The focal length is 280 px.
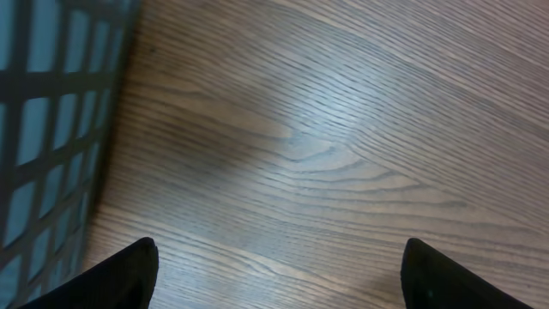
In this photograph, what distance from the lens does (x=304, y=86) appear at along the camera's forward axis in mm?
232

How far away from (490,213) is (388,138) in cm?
14.0

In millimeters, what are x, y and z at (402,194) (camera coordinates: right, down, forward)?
(121, 37, 264)

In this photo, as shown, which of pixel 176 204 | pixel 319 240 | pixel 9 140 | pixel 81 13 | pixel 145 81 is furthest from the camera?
pixel 319 240

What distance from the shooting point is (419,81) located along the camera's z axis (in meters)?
0.239

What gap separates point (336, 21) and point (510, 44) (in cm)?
15.5

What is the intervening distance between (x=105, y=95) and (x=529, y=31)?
343mm

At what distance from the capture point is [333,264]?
10.91 inches

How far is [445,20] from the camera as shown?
0.749 ft

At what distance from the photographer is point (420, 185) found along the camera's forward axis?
0.264 metres

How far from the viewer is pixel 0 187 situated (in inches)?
4.06

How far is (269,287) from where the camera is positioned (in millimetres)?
277

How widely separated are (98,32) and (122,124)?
0.308 ft

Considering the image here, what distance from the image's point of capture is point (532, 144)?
0.263 meters

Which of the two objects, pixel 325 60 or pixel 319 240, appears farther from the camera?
pixel 319 240

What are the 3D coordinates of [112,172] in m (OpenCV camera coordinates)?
(-0.139, 0.014, 0.236)

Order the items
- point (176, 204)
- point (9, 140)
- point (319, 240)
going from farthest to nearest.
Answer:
point (319, 240) → point (176, 204) → point (9, 140)

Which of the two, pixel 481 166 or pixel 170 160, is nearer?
pixel 170 160

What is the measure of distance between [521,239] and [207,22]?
371mm

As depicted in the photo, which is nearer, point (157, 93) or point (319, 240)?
point (157, 93)

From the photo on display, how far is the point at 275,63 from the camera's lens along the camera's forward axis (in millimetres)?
226

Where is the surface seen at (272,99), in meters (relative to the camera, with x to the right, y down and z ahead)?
(-0.003, -0.046, 0.233)

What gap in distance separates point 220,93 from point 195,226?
0.122 meters
